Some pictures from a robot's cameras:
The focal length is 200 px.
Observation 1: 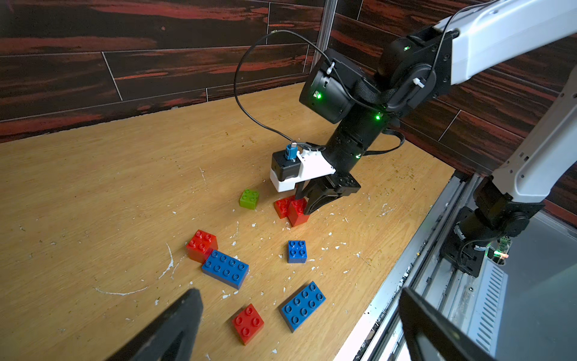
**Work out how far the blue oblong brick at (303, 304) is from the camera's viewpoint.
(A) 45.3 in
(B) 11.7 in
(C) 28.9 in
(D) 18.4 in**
(B)

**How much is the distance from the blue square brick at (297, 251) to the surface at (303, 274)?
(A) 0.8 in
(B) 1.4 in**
(B)

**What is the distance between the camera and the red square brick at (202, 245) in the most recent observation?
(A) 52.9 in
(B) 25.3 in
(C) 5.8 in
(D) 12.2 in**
(D)

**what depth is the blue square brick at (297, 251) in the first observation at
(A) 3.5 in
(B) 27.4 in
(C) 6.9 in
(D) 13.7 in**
(D)

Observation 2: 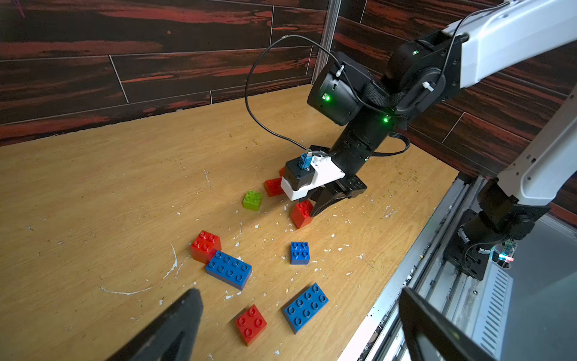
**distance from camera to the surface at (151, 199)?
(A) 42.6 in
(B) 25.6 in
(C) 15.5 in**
(C)

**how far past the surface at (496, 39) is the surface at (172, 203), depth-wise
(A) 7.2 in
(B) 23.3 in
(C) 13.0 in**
(A)

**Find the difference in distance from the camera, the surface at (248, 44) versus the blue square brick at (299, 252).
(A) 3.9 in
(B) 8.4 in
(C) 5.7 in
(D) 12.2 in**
(D)

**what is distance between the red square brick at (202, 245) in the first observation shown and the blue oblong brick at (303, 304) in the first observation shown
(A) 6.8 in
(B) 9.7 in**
(A)

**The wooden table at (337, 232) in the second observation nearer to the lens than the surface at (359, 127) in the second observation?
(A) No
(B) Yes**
(A)

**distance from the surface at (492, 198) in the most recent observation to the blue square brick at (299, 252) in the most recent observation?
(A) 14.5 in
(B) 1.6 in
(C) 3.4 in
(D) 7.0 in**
(A)

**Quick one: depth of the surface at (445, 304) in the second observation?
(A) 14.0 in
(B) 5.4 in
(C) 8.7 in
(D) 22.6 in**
(A)

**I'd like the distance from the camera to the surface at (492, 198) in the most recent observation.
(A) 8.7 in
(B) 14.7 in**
(B)

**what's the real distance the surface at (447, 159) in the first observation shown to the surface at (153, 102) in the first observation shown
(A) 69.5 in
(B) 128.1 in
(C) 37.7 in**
(C)

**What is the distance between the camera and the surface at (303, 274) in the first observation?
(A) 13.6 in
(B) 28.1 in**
(A)

